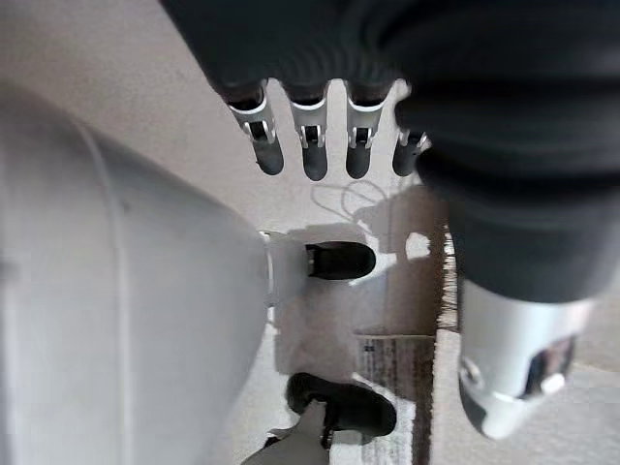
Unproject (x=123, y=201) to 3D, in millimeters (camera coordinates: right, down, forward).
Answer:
(-63, -16, 99)

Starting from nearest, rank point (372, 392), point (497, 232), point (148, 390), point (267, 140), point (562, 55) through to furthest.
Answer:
point (562, 55)
point (497, 232)
point (148, 390)
point (267, 140)
point (372, 392)

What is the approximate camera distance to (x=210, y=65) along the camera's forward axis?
8.5 cm

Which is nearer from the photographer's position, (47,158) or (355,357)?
(47,158)

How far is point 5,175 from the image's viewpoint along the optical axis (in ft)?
0.23

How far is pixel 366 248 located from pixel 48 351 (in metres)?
0.50

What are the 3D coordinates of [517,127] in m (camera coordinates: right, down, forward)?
(0.034, -0.021, 0.052)

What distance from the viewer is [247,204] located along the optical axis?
0.58 meters

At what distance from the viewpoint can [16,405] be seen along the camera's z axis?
0.219ft

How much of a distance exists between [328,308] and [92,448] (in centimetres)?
50.9

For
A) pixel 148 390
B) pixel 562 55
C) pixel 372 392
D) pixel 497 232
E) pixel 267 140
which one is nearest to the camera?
pixel 562 55

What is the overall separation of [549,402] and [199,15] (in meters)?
0.36

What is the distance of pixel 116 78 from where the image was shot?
2.029 ft

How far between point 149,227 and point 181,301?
31mm

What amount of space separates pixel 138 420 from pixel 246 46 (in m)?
0.11

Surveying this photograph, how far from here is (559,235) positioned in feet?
0.20

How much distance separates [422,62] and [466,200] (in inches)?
1.15

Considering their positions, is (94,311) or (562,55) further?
(94,311)

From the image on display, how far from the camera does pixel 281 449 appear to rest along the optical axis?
357mm

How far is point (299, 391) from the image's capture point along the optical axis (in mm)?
558

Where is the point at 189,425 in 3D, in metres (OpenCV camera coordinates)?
(-0.051, 0.071, 0.123)

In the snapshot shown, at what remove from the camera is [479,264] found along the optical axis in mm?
77

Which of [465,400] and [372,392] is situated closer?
[465,400]
